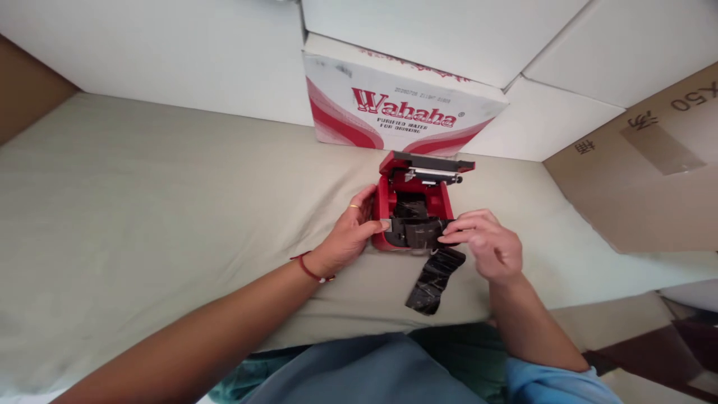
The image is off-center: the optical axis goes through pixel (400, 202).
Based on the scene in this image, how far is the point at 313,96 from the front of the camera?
27.7 centimetres

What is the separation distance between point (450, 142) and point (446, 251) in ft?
1.05

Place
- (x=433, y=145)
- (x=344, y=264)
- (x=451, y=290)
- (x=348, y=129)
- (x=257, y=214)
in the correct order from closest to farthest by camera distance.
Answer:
(x=344, y=264)
(x=257, y=214)
(x=451, y=290)
(x=348, y=129)
(x=433, y=145)

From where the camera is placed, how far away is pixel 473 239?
0.600ft

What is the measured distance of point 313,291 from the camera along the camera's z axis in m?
0.23

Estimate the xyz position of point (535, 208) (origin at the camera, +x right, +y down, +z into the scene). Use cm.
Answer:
(37.1, 2.1, 48.8)

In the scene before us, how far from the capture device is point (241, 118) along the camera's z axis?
38.9 centimetres

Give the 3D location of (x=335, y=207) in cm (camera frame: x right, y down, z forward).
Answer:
(-11.8, 1.1, 32.1)

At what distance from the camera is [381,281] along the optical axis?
0.28 m

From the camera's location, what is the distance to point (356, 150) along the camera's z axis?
399mm

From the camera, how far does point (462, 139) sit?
41.1 cm

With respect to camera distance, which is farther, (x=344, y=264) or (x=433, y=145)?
(x=433, y=145)

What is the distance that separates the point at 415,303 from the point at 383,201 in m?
0.22

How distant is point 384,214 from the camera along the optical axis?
0.832ft

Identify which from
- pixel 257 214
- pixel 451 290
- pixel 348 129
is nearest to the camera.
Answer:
pixel 257 214

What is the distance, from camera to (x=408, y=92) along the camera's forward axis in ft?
0.91

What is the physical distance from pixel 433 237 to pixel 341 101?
0.31 metres

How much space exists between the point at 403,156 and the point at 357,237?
0.463ft

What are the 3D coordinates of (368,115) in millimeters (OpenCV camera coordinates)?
(-57, -204, 316)

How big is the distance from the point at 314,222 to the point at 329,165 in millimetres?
158

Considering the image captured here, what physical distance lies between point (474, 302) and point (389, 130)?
45.2 centimetres

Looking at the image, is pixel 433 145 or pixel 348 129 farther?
pixel 433 145
